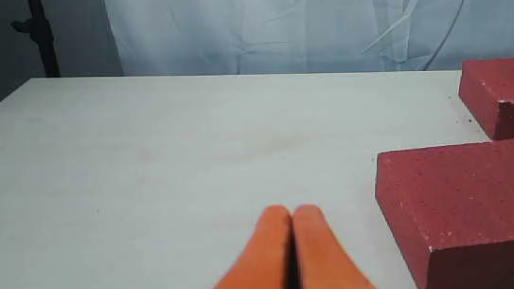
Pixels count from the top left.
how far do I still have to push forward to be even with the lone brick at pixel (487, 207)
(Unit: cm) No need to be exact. 19cm
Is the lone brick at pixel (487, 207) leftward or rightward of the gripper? Right
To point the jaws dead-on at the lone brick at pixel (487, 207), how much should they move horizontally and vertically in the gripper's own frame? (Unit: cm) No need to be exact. 14cm to the right and 11cm down
